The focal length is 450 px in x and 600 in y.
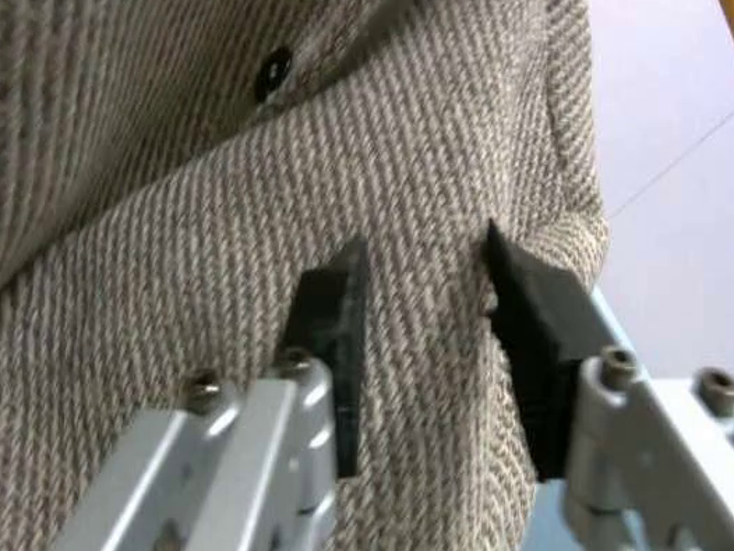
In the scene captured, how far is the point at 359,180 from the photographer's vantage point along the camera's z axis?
148mm

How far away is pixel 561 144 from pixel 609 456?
0.387 ft

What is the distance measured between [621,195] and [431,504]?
64.9cm

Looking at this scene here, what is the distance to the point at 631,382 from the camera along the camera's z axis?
0.275ft

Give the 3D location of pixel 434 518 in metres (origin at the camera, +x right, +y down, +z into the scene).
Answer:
(0.021, 0.056, 0.138)

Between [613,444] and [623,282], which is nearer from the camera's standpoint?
[613,444]

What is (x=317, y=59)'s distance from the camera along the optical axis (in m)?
0.155

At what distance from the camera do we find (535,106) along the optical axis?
0.175 meters

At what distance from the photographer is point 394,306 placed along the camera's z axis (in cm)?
14.2

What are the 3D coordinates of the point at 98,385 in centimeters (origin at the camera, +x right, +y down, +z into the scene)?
(-8.7, 2.7, 15.0)

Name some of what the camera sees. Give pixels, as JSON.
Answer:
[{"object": "knit cloth", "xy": [155, 117]}]

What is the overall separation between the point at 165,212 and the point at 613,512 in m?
0.145

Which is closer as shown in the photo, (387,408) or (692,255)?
(387,408)

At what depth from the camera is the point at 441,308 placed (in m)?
0.141

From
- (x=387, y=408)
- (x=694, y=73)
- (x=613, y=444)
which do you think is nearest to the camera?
(x=613, y=444)

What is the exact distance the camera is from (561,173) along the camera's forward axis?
0.593ft

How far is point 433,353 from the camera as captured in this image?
5.52 inches

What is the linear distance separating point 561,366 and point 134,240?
0.448 ft
